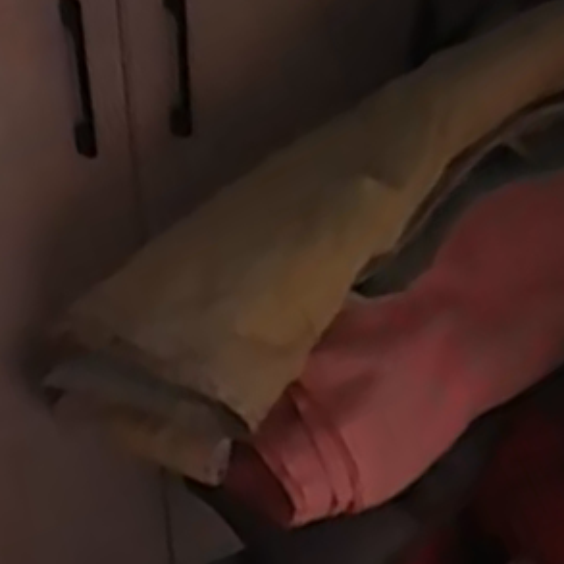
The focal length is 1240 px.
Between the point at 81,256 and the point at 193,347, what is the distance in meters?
0.23

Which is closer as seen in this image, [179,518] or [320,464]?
[320,464]

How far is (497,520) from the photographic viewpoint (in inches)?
35.38

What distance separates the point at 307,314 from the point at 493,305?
0.17 metres

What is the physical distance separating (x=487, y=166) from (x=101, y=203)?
30.1cm

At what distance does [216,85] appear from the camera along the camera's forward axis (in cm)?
98.0

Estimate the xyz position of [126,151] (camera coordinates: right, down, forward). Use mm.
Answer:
(-120, -100, 965)

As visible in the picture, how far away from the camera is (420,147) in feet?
2.85

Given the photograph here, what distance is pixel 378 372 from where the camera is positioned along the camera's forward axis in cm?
86.3

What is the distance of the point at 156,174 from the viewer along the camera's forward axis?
98.3 centimetres

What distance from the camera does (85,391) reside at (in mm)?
898

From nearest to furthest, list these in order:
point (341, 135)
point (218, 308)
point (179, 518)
point (218, 308)
point (341, 135)
point (179, 518)

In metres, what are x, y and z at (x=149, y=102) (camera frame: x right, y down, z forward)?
(-0.101, -0.136, 0.957)

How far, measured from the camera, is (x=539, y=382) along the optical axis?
0.96 m

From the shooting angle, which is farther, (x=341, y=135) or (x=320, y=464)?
(x=341, y=135)

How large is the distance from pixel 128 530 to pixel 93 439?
4.13 inches

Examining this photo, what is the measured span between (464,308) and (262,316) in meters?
0.18

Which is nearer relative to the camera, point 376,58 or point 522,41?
point 522,41

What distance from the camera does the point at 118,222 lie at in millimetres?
995

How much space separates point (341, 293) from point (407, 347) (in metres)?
0.07

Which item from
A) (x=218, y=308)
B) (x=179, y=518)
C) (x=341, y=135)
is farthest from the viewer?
(x=179, y=518)

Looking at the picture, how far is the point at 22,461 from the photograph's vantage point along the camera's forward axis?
105.1cm

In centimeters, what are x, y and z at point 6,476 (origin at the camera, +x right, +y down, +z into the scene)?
(-23.5, 16.6, 105.3)
